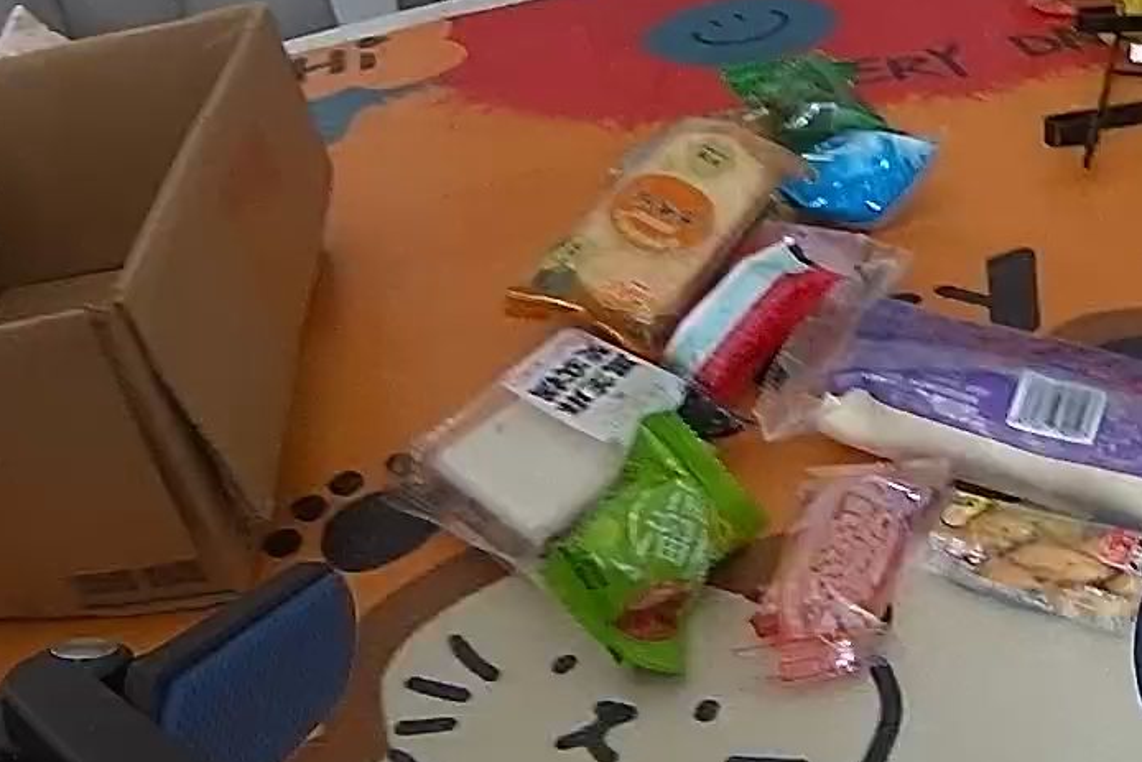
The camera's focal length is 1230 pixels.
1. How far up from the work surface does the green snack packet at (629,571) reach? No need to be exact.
4 cm
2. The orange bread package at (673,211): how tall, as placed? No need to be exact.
5 cm
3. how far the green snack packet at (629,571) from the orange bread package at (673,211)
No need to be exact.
13 cm
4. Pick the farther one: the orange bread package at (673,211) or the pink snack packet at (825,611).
The orange bread package
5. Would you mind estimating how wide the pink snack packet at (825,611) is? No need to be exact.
3 cm
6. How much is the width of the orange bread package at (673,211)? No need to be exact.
4 cm
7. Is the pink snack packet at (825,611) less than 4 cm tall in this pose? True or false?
True
